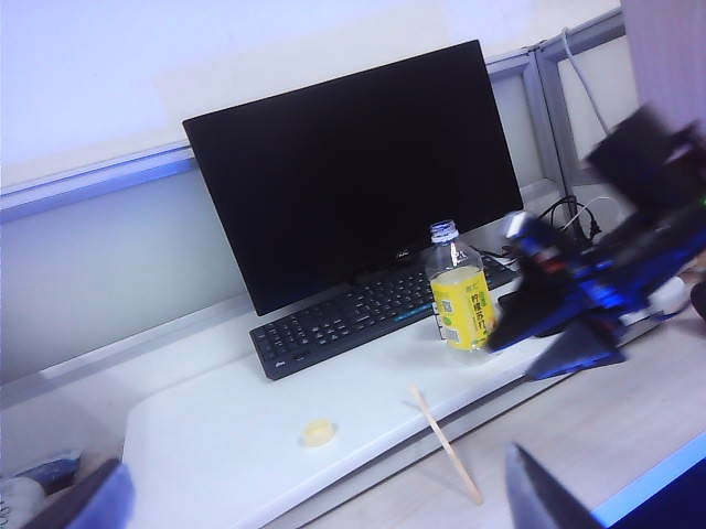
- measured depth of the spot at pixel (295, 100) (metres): 0.804
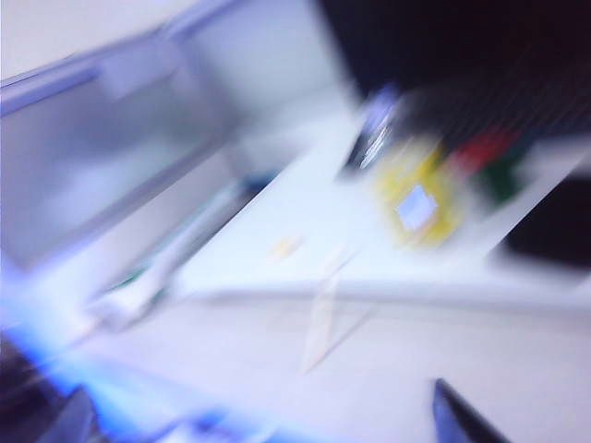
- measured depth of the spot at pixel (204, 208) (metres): 0.899
